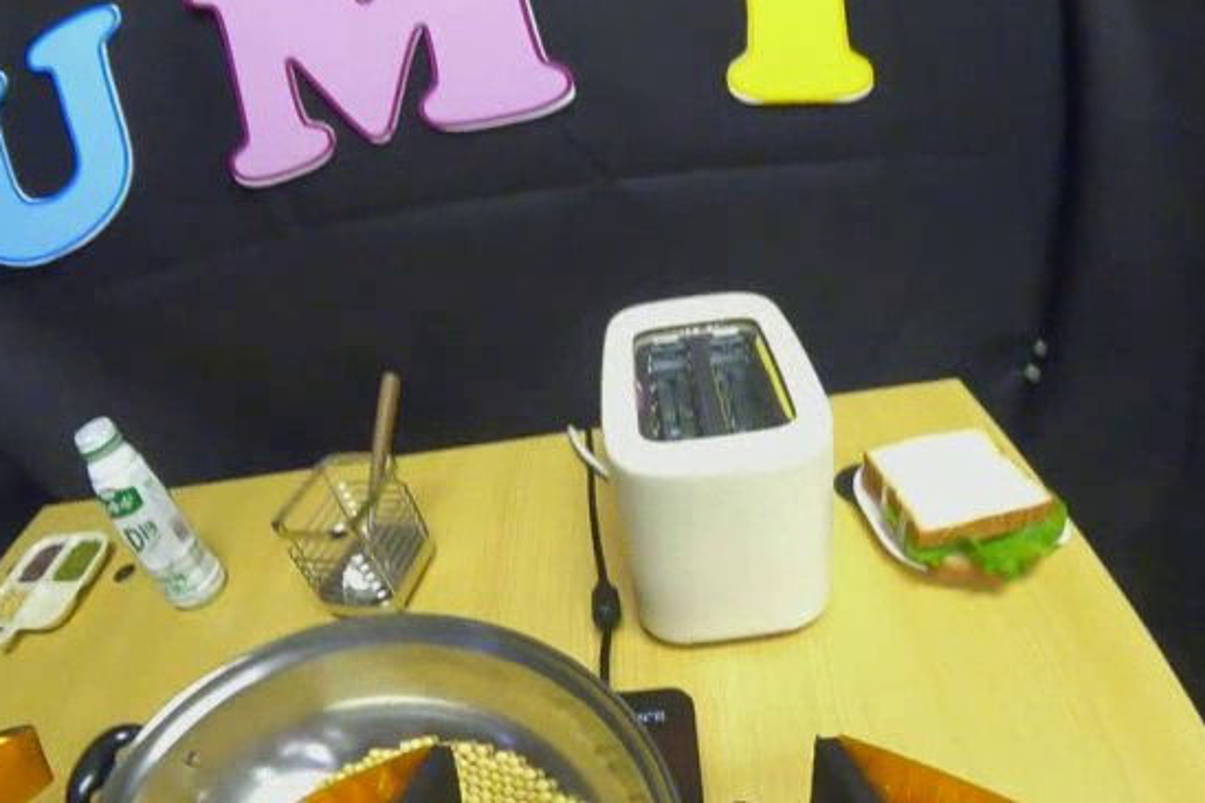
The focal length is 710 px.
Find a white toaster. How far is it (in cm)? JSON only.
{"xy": [715, 403], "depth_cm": 40.5}
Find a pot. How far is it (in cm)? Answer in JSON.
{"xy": [344, 689], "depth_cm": 30.0}
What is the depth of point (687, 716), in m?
0.343
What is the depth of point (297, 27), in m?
0.559
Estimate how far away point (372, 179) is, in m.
0.667
